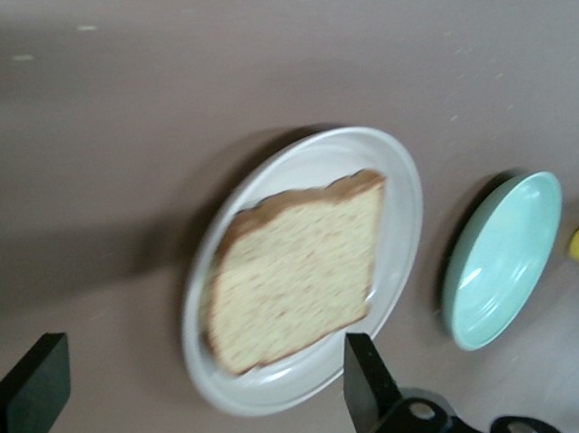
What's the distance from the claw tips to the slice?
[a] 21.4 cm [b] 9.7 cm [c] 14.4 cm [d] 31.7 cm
c

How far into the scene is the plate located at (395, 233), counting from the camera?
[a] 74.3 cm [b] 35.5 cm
b

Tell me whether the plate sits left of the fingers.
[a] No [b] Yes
a

